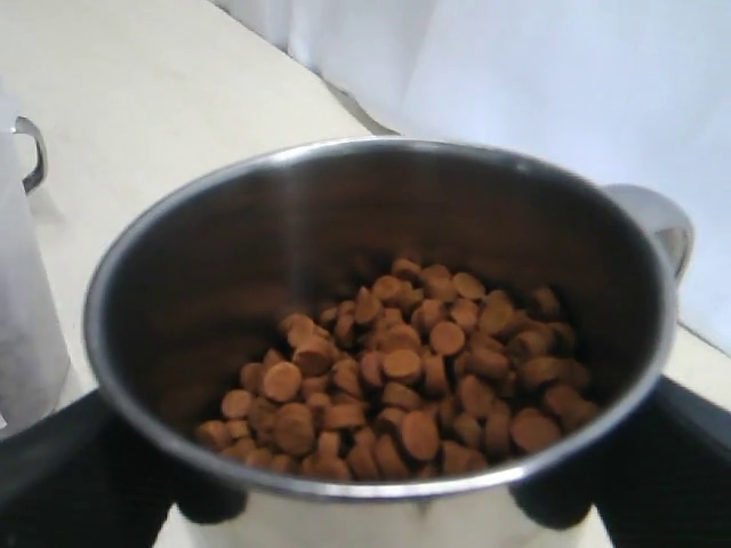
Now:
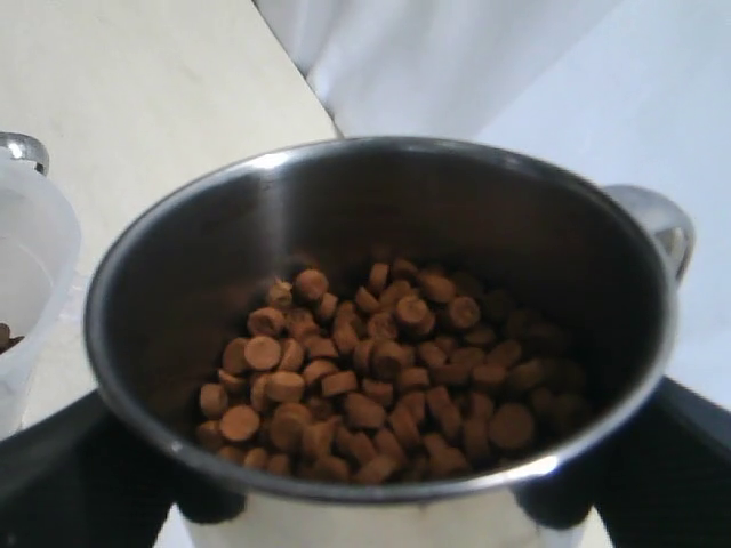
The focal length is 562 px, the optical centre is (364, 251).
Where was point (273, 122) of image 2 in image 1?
[268, 91]
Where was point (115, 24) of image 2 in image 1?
[106, 54]
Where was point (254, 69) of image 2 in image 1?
[240, 56]
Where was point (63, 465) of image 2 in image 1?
on the gripper
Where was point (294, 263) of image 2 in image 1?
moved
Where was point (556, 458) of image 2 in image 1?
moved
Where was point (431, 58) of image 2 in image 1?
out of view
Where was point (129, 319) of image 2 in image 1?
on the gripper
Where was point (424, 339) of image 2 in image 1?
moved
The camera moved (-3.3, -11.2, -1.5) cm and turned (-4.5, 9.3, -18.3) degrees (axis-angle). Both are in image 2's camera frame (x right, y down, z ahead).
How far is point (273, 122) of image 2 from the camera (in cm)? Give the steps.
In image 1: (268, 91)
Lens distortion: small
Without the rotation = (268, 91) rotated by (4.5, -9.3, 18.3) degrees = (235, -3)
Disparity in y = -3 − 122 = -125 px
Pixels from centre = -3 − 251 = -254 px
Depth = (focal length × move down − pixels from centre × move ahead) / disparity = (562 × (-11.2) − (-254) × (-1.5)) / (-125) = (-6294.4 − 381) / (-125) = -6675.4 / (-125) = 53.4 cm
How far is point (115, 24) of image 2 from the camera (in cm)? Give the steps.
In image 1: (106, 54)
Lens distortion: small
Without the rotation = (106, 54) rotated by (4.5, -9.3, 18.3) degrees = (70, -113)
Disparity in y = -113 − 24 = -137 px
Pixels from centre = -113 − 251 = -364 px
Depth = (focal length × move down − pixels from centre × move ahead) / disparity = (562 × (-11.2) − (-364) × (-1.5)) / (-137) = (-6294.4 − 546) / (-137) = -6840.4 / (-137) = 49.9 cm
